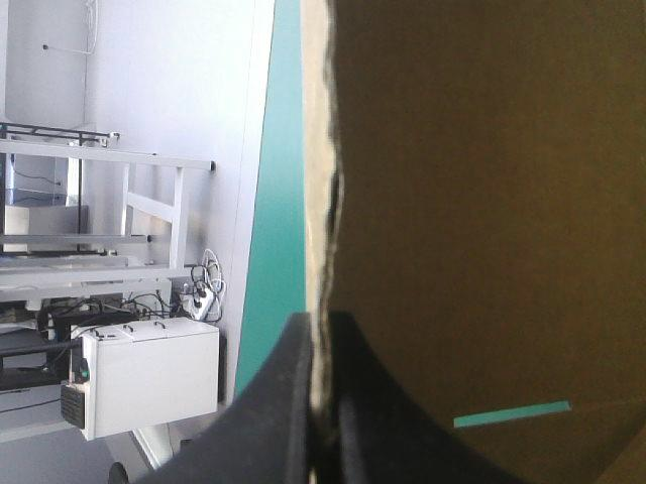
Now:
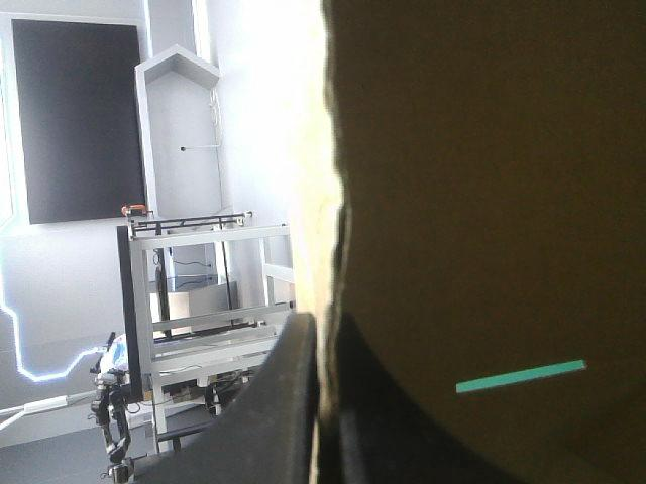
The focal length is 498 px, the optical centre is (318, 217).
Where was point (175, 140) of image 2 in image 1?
[36, 35]
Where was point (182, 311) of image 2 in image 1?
[19, 227]
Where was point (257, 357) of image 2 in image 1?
[103, 286]
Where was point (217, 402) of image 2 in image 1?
[51, 327]
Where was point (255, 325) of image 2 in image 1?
[105, 254]
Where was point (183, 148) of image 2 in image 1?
[45, 47]
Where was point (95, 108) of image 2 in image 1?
out of view
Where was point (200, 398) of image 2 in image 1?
[27, 322]
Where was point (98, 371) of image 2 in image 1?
out of view
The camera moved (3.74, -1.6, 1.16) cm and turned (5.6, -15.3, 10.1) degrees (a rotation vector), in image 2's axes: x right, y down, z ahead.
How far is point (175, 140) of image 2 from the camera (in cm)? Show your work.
Match in image 1: (36, 35)
Lens distortion: small
With the camera's turn undone = (36, 35) rotated by (-5.6, 15.3, -10.1) degrees = (177, 139)
Parallax in x = 177 - 175 = 2 px, too small to triangulate
Estimated depth ~ 462.9 cm
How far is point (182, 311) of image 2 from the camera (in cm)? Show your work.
Match in image 1: (19, 227)
Lens distortion: small
With the camera's turn undone = (19, 227) rotated by (-5.6, 15.3, -10.1) degrees = (185, 309)
Parallax in x = 185 - 182 = 3 px, too small to triangulate
Estimated depth ~ 403.2 cm
